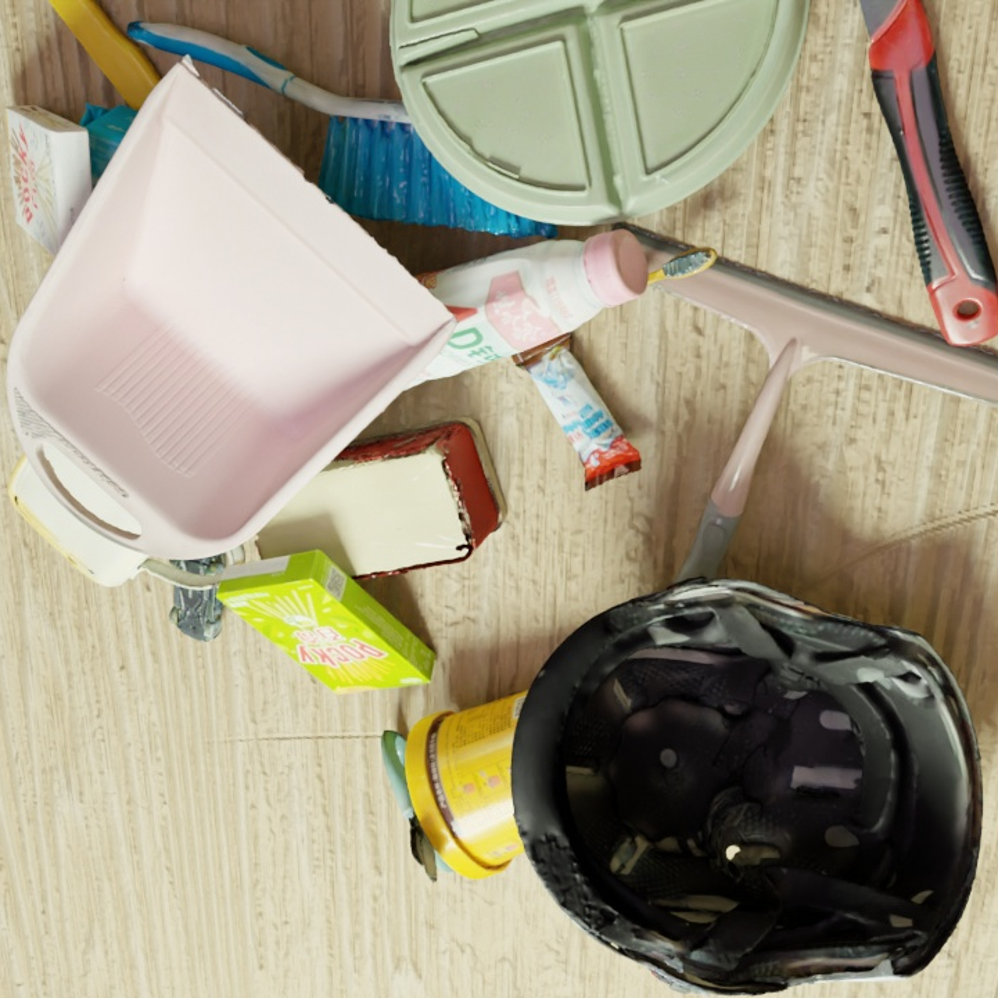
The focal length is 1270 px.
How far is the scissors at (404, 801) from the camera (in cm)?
90.3
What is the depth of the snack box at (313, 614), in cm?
90.5
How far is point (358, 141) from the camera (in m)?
0.77
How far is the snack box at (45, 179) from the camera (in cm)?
87.3
